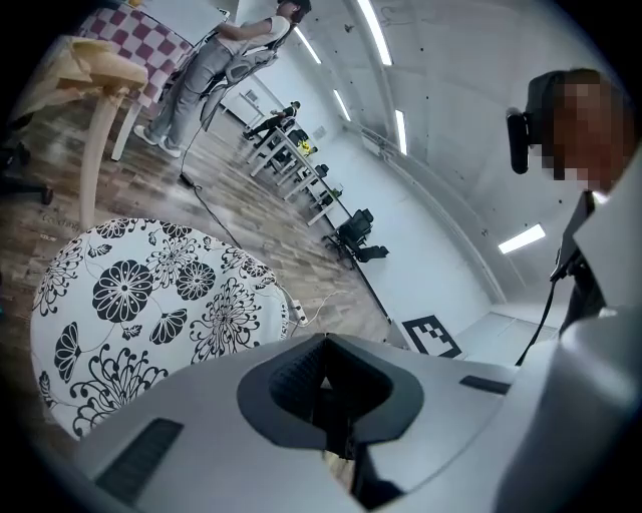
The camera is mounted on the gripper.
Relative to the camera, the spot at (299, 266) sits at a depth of 5 feet.
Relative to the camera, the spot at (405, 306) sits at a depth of 11 feet.
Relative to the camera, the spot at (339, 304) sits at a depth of 6 feet.
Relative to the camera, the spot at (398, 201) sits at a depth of 13 feet.
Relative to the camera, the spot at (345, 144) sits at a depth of 17 feet.
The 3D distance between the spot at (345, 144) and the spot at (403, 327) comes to 22 feet.
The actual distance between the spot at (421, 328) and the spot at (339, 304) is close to 6 feet.
